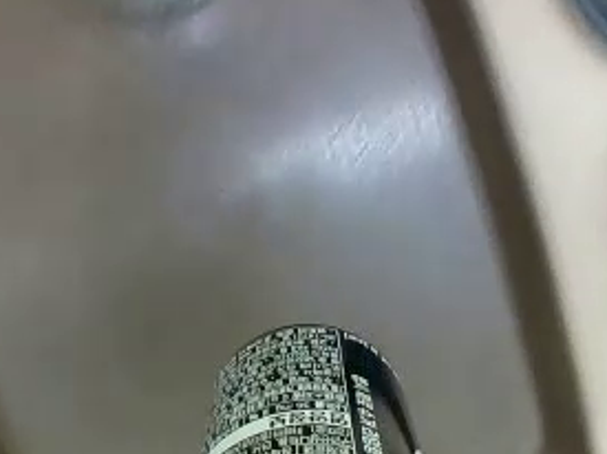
Q1. Please report the distance between the lens and the surface at (497, 265). No need to be exact. Don't use digits.
A1. Three hundred sixty millimetres

Q2. What's the 3D distance the surface at (382, 217) to the surface at (96, 338)? No need to be exact. Don't use digits.
A2. One hundred forty-two millimetres

Q3. Depth reading at the surface at (96, 241)? No need to be exact. Don't use digits.
A3. Three hundred fifty-one millimetres

